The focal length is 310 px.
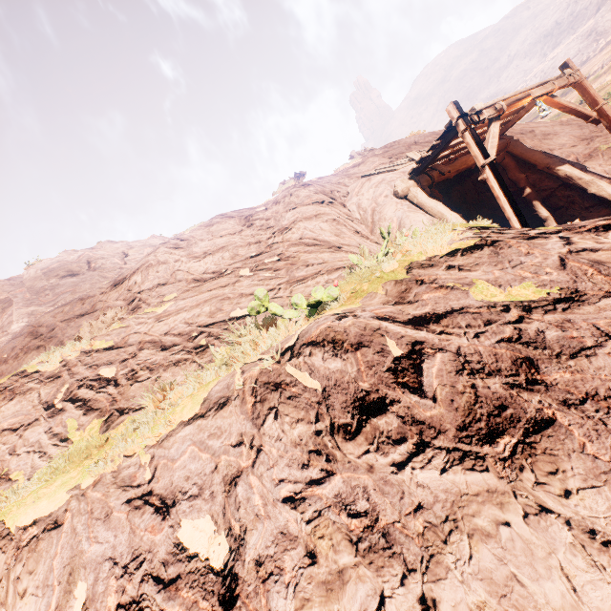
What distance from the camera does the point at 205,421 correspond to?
239 centimetres

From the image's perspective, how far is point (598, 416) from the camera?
1434 mm

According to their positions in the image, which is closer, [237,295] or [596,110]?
[237,295]

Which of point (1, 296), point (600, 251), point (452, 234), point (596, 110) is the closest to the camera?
point (600, 251)

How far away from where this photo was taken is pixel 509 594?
1.18m

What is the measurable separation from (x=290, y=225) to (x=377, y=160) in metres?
5.88

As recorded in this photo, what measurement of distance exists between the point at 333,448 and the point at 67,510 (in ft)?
6.46

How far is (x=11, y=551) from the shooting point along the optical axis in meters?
2.06

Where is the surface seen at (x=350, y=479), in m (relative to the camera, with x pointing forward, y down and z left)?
(1.72, 0.98, -0.26)

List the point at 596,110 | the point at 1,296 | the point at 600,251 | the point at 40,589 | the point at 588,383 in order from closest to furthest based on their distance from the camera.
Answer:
the point at 588,383 → the point at 40,589 → the point at 600,251 → the point at 596,110 → the point at 1,296

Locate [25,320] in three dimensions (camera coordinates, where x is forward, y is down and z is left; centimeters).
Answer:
(2320, 112, 2128)

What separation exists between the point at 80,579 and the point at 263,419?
1356mm

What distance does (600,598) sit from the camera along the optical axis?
107 cm

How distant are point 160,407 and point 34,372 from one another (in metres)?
5.04

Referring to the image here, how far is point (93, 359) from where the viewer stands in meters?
5.97

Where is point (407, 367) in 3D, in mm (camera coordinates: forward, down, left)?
(1941, 391, -646)

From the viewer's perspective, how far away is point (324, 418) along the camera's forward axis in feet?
6.57

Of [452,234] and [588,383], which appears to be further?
[452,234]

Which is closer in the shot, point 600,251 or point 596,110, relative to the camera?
point 600,251

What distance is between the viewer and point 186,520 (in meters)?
1.92

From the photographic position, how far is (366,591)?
136 cm

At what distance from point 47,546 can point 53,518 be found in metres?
0.16

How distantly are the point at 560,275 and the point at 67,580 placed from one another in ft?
12.3
